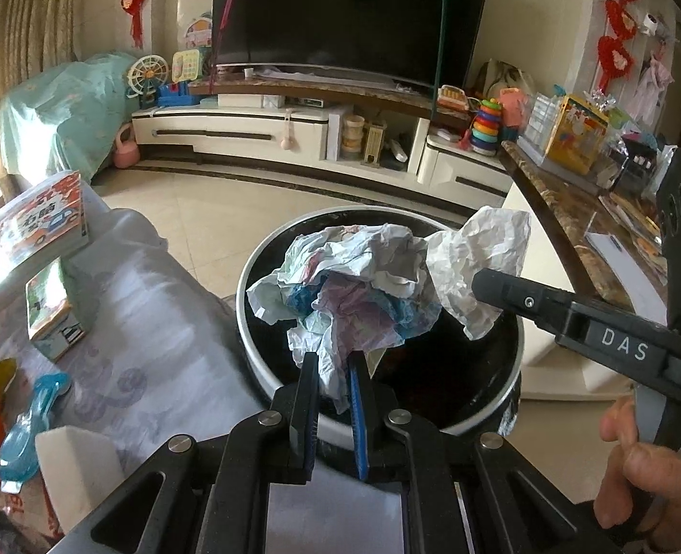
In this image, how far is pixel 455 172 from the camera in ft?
3.536

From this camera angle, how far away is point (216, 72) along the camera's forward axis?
106.8 cm

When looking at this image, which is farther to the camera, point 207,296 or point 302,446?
point 207,296

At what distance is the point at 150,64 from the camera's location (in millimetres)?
973

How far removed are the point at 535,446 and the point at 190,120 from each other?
1.722 meters

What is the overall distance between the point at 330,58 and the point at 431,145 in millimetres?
555

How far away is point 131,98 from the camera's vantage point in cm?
102.2

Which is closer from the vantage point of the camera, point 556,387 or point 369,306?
point 369,306

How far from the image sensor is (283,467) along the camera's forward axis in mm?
62

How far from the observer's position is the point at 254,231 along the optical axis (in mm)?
964

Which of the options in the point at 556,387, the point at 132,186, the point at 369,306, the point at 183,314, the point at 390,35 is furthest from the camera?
the point at 132,186

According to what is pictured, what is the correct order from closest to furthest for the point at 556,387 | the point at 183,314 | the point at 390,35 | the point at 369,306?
the point at 369,306 → the point at 183,314 → the point at 556,387 → the point at 390,35

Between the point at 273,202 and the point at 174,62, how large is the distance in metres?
0.967

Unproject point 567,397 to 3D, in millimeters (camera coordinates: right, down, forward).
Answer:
(707, 360, 672)

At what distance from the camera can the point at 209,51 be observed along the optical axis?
1038 millimetres

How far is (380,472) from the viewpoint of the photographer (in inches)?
2.46

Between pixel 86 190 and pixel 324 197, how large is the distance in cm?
95.0

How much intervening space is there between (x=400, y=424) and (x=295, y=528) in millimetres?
101

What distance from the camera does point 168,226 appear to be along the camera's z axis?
3.082 feet

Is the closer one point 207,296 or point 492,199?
point 207,296

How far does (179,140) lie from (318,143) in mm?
648

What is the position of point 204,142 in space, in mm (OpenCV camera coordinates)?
(-587, -595, 1123)

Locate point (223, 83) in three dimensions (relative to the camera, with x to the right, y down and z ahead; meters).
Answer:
(-0.463, -0.785, 0.962)
